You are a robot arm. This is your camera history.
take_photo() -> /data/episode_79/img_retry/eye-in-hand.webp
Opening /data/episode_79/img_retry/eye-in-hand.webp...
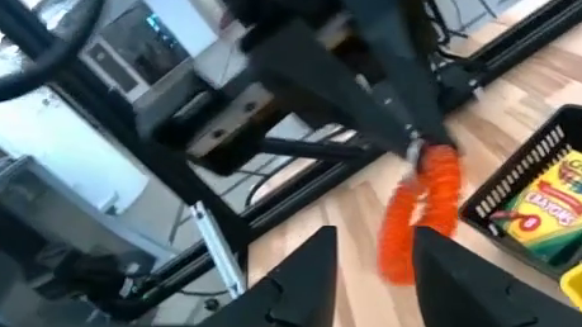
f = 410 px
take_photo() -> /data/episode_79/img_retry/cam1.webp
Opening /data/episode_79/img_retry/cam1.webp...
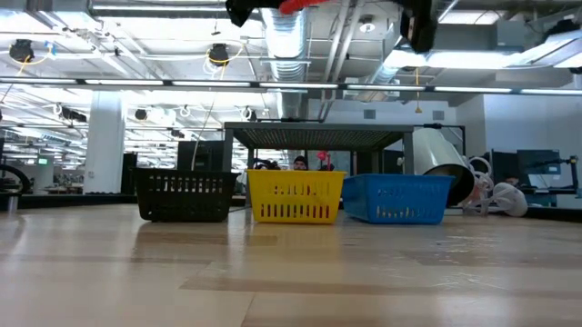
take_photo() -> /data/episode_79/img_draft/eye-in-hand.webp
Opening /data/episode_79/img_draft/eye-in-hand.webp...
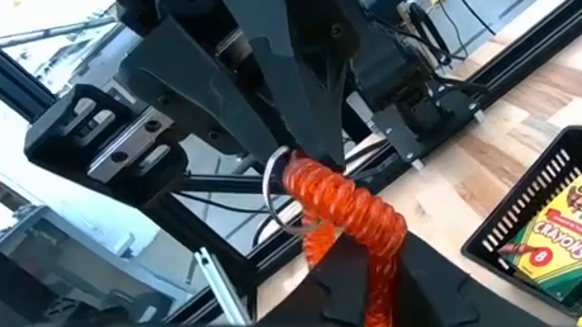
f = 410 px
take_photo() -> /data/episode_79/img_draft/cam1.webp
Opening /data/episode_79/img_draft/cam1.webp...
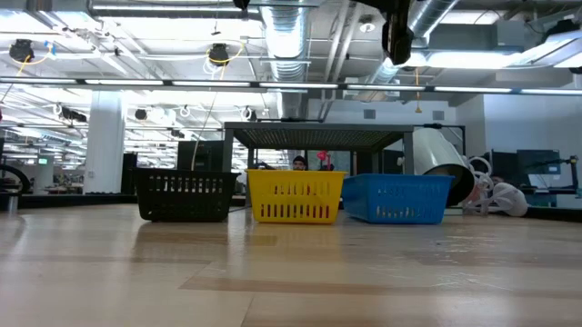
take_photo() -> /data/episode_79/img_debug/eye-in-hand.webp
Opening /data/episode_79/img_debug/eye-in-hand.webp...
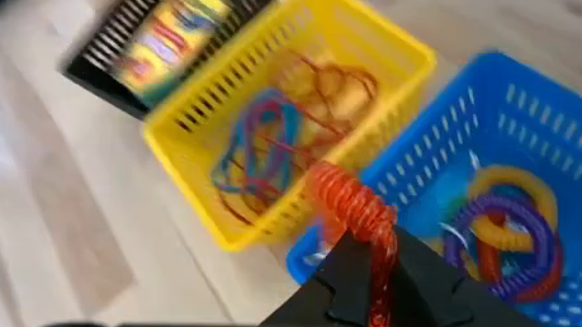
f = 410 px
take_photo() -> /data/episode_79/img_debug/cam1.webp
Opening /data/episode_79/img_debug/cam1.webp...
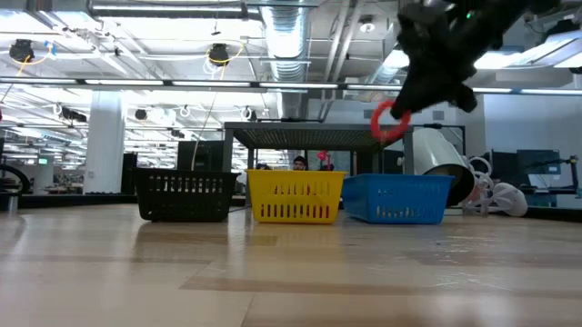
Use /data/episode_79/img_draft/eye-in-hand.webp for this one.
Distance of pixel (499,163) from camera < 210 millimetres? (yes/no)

no

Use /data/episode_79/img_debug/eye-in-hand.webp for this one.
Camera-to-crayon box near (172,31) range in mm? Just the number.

334

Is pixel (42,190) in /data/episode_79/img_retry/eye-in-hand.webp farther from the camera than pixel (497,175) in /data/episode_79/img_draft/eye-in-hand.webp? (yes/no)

yes

